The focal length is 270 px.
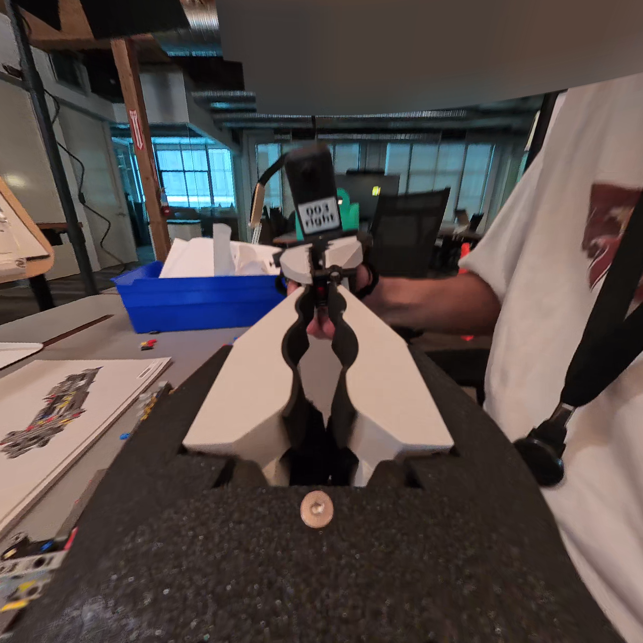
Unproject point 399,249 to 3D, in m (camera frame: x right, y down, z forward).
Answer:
(0.376, -0.345, 1.297)

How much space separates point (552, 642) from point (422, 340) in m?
1.200

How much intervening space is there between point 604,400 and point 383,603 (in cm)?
23.5

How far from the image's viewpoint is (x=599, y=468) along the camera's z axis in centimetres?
17.9

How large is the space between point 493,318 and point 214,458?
0.430 meters

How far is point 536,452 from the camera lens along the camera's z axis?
0.627ft

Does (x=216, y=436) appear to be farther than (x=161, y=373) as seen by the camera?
No

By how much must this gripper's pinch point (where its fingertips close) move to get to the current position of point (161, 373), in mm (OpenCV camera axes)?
(-218, 85, 216)

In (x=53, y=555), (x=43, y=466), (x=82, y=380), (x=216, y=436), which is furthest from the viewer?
(x=82, y=380)

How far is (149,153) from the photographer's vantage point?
3698mm

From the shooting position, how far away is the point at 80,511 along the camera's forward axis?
185 mm

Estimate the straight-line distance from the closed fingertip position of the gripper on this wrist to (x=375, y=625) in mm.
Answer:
128

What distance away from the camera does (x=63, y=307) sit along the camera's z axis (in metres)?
0.619

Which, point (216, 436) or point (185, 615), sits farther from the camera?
point (216, 436)

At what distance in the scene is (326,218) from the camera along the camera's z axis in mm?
286

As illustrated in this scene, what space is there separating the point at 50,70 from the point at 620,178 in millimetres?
6165

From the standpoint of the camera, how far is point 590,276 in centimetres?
20.9

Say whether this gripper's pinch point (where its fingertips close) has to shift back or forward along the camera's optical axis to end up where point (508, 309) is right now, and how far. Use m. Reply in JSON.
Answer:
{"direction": "forward", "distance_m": 0.116}

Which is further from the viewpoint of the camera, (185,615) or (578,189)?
(578,189)

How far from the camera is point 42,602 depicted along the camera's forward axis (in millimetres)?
43

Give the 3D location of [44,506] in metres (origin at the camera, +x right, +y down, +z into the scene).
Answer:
(-0.205, 0.136, 0.199)

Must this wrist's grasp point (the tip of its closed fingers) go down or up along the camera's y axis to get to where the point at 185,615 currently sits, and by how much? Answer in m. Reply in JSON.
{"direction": "down", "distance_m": 0.056}

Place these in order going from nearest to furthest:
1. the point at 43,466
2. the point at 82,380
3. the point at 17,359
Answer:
the point at 43,466 < the point at 82,380 < the point at 17,359

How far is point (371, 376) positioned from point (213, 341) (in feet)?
1.407

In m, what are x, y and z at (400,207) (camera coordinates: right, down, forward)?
(0.387, -0.560, 1.328)

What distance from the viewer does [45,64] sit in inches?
141.69

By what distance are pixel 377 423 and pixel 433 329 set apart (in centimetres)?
36.2
